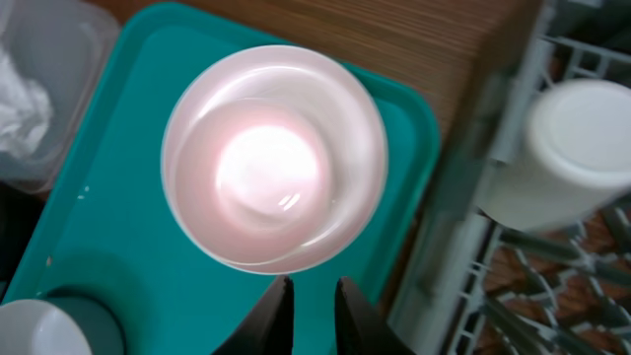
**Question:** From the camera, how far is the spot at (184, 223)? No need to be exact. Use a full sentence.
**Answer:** The spot at (184, 223) is at a depth of 23 cm.

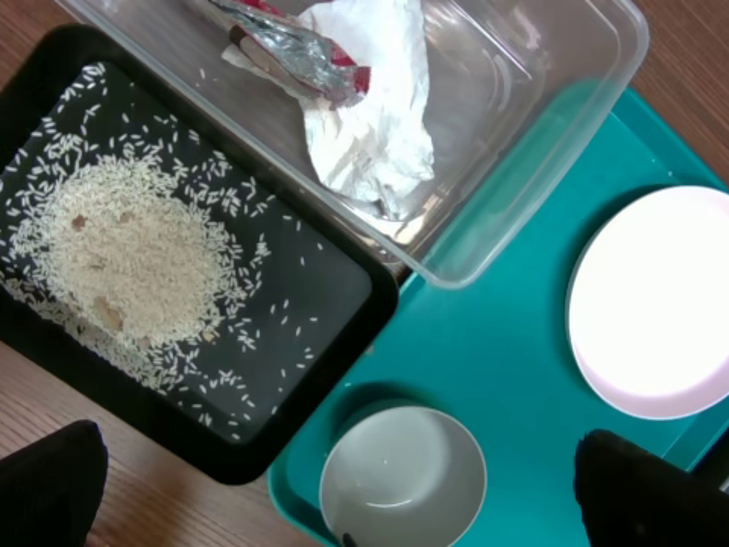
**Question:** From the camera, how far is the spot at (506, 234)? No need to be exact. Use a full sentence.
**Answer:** The spot at (506, 234) is at a depth of 27 cm.

